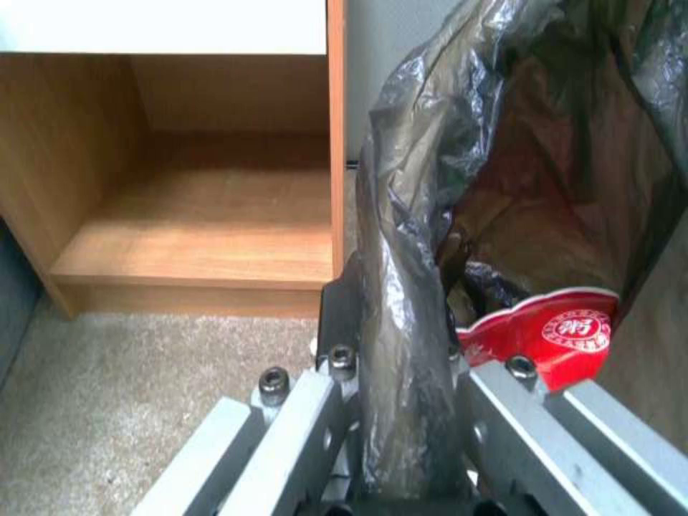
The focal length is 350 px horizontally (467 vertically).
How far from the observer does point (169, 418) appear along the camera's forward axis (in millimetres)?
412

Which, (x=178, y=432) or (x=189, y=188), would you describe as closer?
(x=178, y=432)

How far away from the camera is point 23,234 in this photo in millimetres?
427

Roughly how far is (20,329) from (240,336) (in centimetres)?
28.3

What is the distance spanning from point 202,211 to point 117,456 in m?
0.263

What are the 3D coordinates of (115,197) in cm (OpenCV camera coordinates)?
(-35.8, -7.5, 55.0)

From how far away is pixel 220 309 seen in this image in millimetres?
495

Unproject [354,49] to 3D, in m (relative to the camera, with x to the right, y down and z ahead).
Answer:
(0.016, -0.270, 0.603)

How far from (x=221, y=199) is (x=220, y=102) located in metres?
0.180

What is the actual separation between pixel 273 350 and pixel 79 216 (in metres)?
0.317

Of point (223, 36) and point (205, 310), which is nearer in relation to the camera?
point (223, 36)

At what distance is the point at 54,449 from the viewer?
1.276 ft

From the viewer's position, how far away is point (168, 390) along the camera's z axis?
433mm

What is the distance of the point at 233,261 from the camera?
0.470m

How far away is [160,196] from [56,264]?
0.150 meters

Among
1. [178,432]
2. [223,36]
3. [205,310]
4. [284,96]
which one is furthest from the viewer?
[284,96]

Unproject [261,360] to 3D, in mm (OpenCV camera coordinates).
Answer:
(-108, 96, 459)

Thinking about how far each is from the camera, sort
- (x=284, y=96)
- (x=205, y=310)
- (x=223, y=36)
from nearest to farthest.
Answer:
(x=223, y=36), (x=205, y=310), (x=284, y=96)

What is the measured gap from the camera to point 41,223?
1.464 ft

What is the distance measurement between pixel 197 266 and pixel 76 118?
247 millimetres

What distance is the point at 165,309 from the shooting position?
49.7cm

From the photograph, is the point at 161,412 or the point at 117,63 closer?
the point at 161,412

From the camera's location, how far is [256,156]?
623 mm
